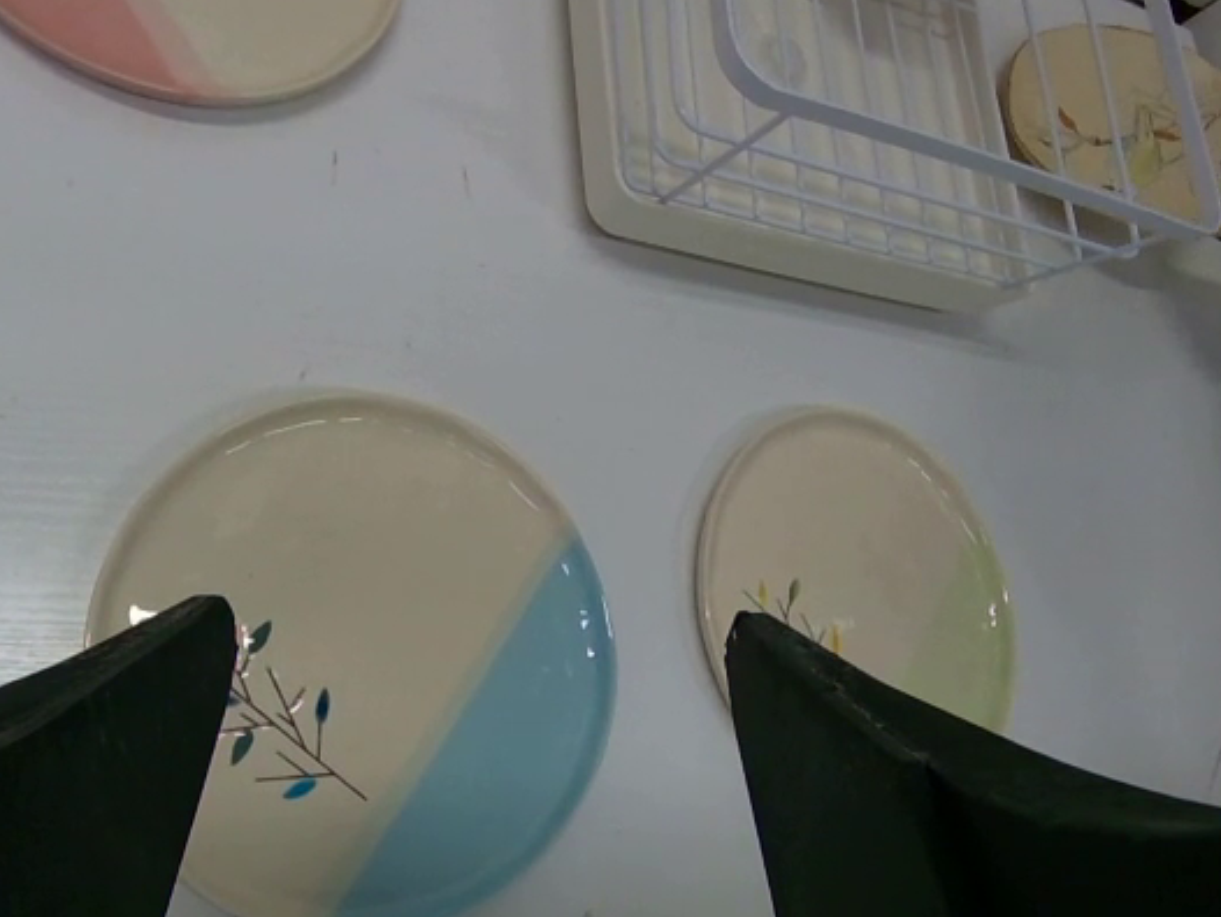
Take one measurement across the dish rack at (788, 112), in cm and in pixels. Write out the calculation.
Real size ≈ 31.7 cm
Opposite edges: (581, 133), (1201, 133)
Size in pixels = 1201 - 581 = 620 px
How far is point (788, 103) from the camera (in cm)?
32.8
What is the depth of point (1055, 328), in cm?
60.7
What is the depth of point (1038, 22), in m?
0.699
